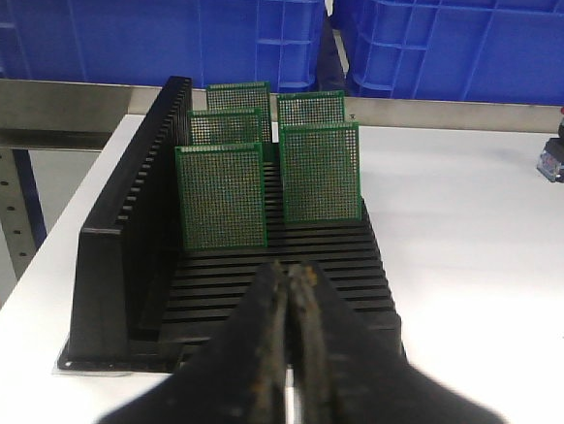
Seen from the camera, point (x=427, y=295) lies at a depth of 36 cm.
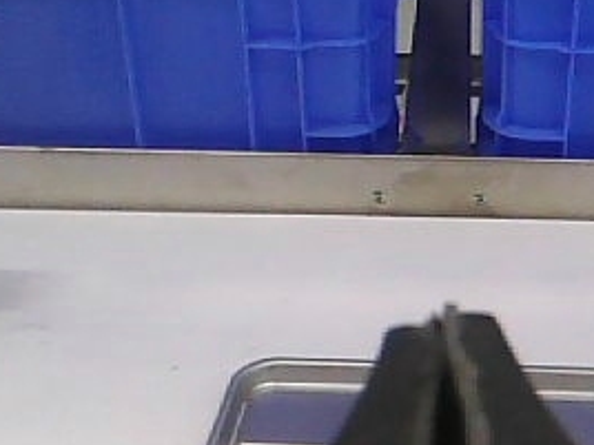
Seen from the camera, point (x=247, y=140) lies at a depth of 62 cm.
